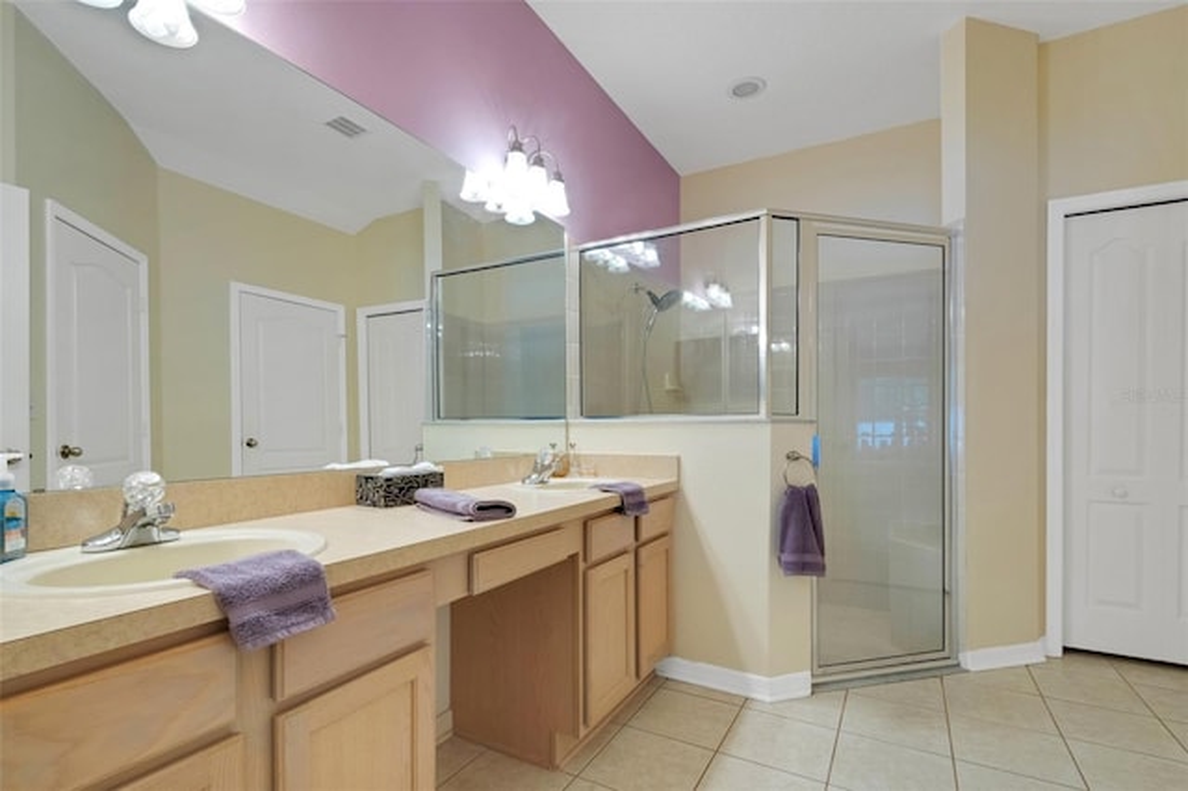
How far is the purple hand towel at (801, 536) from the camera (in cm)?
208.6
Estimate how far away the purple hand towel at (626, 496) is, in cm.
196.1
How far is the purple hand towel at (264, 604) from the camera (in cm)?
84.6
